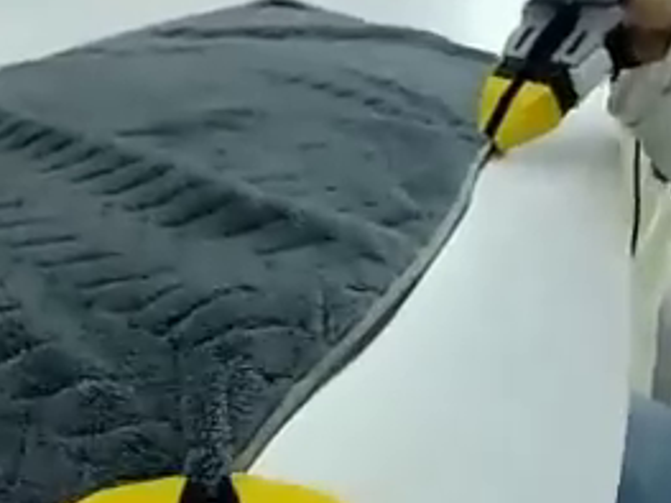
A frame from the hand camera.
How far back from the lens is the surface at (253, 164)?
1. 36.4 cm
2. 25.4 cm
2
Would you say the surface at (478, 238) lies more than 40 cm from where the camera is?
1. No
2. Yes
1
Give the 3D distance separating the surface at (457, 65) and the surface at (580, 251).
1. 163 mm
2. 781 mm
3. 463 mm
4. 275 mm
4
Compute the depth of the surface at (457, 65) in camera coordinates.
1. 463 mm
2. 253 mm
1
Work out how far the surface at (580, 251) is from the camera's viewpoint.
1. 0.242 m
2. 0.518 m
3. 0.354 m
1
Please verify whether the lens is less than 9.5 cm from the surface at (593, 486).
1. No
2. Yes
1
